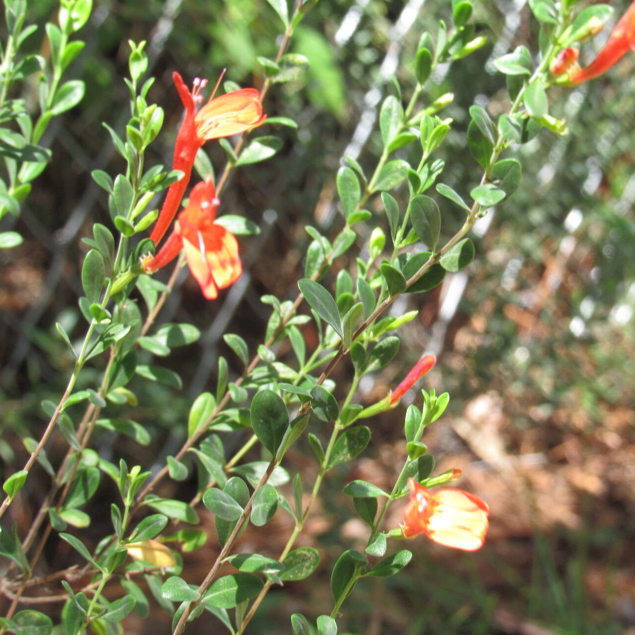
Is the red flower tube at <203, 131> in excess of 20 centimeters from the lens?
Yes
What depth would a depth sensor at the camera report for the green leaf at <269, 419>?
29.1 centimeters
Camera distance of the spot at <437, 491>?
30.6 centimeters
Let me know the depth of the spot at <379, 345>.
31.1 centimeters
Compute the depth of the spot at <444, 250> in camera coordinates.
30.6 centimeters
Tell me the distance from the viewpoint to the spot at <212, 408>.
35.0 centimeters
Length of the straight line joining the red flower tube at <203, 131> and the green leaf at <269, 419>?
6.6 centimeters
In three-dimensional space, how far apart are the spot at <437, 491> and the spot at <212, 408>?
7.6 centimeters
